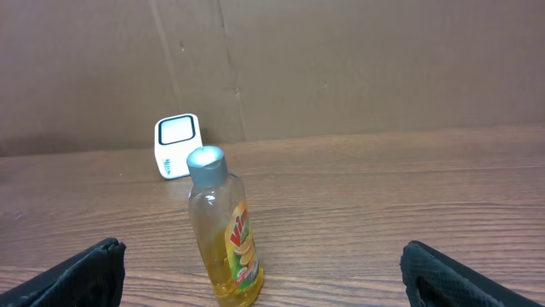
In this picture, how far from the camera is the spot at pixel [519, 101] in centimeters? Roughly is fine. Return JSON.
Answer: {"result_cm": 53}
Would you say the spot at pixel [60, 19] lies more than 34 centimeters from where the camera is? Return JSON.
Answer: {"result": true}
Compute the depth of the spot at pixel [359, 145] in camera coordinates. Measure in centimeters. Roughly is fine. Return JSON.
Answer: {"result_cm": 55}
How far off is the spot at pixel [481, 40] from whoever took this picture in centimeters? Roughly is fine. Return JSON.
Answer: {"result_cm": 49}
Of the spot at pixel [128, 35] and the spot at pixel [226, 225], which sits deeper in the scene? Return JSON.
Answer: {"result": "spot at pixel [128, 35]"}
